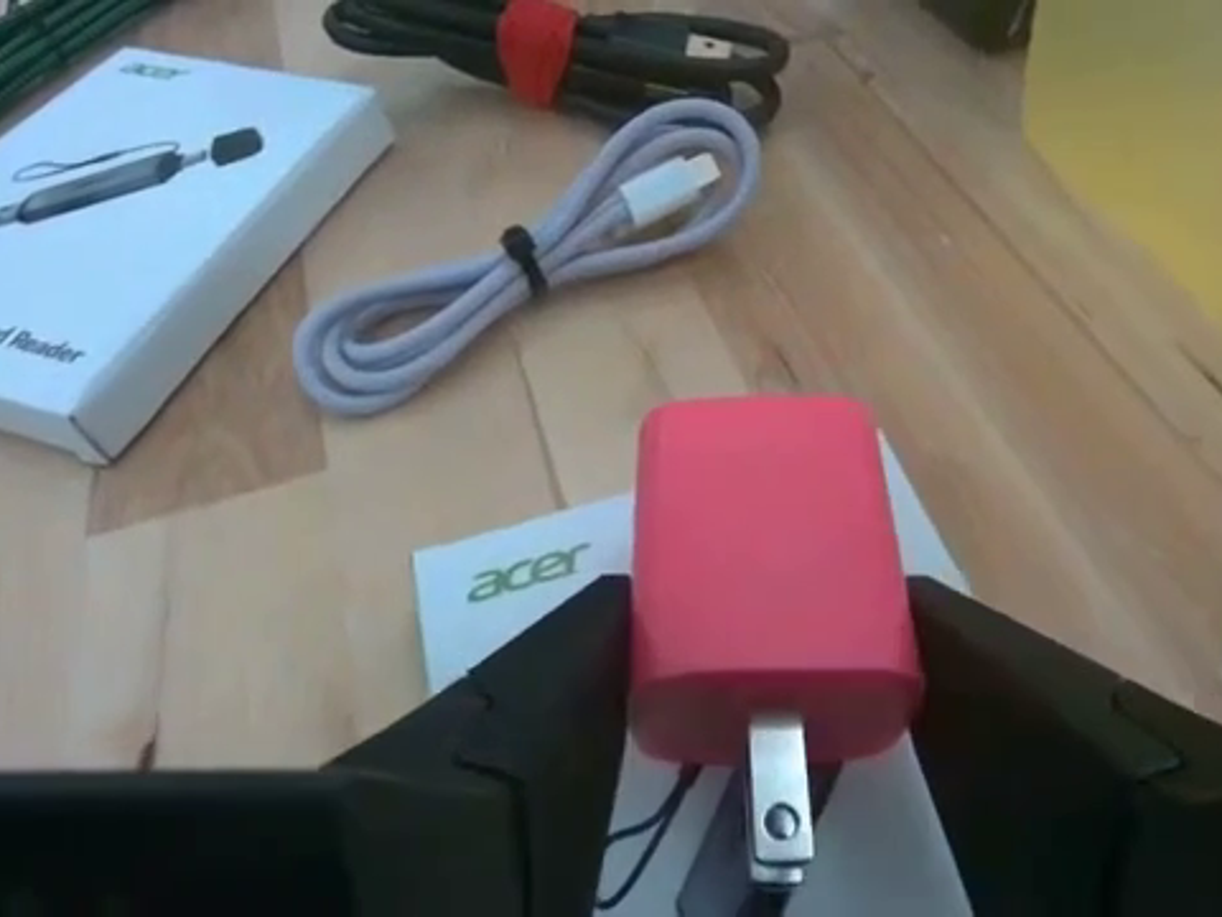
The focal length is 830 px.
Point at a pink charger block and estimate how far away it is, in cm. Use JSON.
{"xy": [767, 574], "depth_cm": 9.4}
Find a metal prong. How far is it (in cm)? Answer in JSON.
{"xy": [775, 790], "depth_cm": 9.0}
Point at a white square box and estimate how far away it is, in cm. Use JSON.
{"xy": [510, 584], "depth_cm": 13.2}
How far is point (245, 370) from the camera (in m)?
0.183
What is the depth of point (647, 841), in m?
0.108
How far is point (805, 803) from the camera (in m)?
0.089
